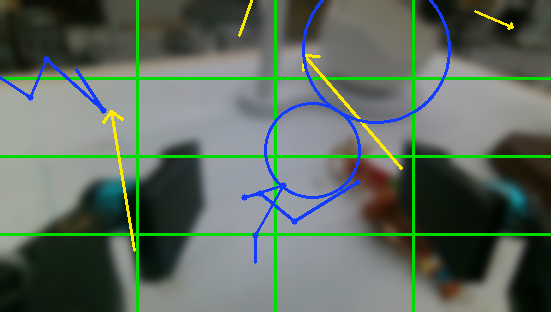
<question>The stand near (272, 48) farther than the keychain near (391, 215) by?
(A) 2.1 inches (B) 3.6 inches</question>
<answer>(B)</answer>
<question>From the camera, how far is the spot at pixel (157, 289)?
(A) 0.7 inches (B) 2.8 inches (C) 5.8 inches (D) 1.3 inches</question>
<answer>(C)</answer>
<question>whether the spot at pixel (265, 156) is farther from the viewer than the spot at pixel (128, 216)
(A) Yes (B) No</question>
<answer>(A)</answer>
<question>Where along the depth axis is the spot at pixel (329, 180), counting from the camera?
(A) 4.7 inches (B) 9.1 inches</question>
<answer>(B)</answer>
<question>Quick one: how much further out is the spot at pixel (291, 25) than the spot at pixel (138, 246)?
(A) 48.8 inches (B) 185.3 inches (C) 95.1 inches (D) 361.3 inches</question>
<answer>(C)</answer>
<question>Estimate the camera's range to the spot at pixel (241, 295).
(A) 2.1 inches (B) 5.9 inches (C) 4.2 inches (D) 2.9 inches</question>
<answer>(B)</answer>
